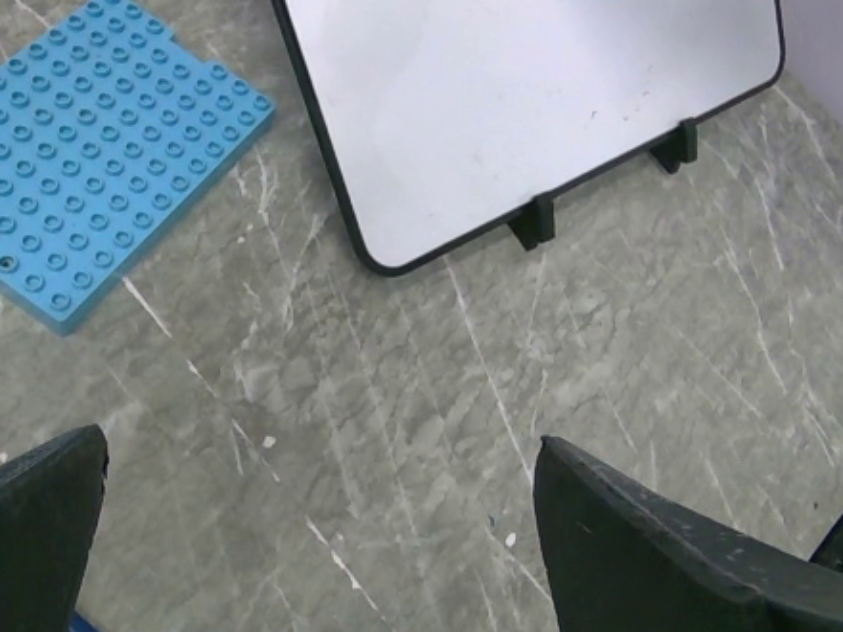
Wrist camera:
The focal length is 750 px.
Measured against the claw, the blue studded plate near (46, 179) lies left.
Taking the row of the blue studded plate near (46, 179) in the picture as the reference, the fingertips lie below it.
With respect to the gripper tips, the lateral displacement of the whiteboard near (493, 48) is 85 millimeters right.
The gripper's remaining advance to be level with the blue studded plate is 239 millimeters.
